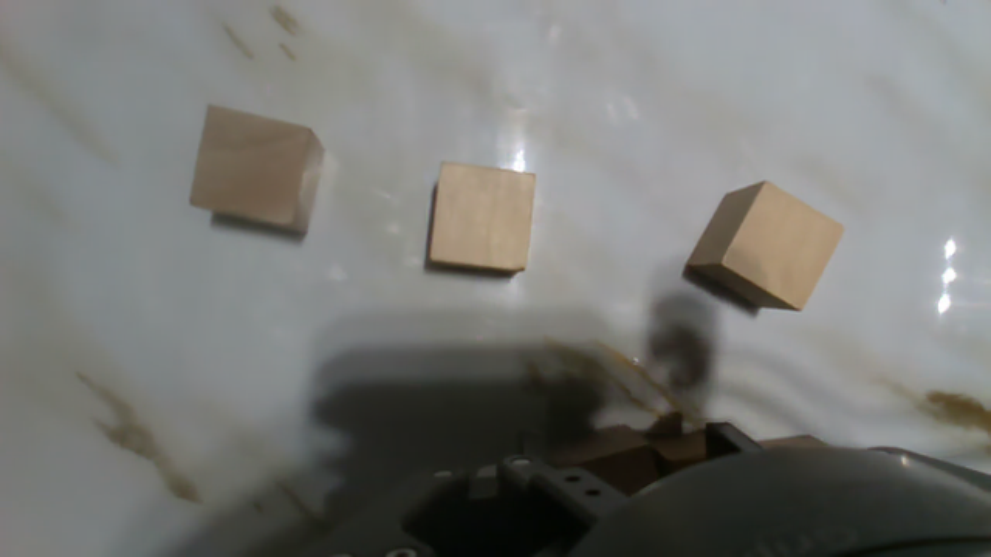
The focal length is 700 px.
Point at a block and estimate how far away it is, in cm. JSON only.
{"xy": [765, 248], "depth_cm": 21.7}
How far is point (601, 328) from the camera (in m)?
0.242
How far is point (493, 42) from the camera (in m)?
0.239
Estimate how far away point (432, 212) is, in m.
0.237
